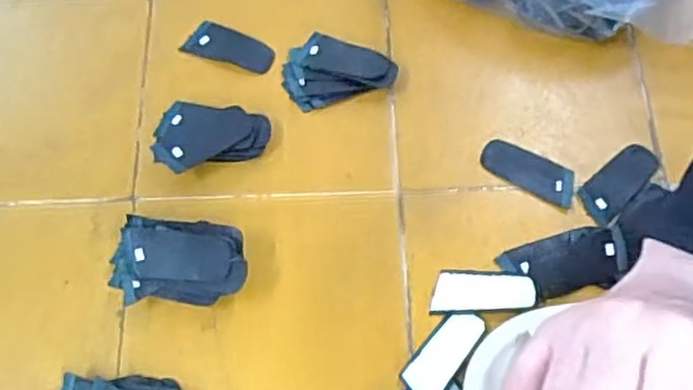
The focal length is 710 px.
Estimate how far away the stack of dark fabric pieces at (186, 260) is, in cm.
49.3
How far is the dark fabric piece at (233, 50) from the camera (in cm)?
58.5
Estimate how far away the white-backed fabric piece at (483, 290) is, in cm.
50.3
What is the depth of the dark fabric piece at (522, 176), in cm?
53.9
